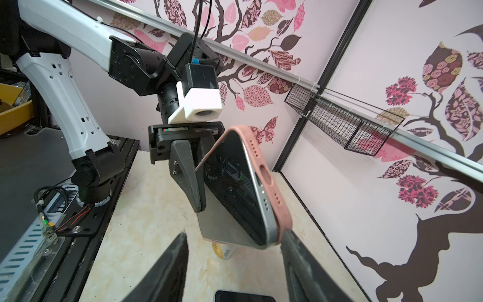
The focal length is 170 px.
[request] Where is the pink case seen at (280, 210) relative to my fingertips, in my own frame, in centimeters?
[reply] Right by 2.7cm, then up by 1.3cm, then forward by 0.7cm.
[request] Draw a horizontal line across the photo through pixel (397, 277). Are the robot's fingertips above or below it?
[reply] Above.
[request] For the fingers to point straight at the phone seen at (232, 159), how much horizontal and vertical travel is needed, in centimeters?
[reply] Left by 0.0cm, then up by 2.4cm.
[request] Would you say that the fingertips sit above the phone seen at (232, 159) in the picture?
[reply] No.
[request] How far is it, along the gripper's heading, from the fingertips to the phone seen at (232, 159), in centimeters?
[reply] About 4.0cm.
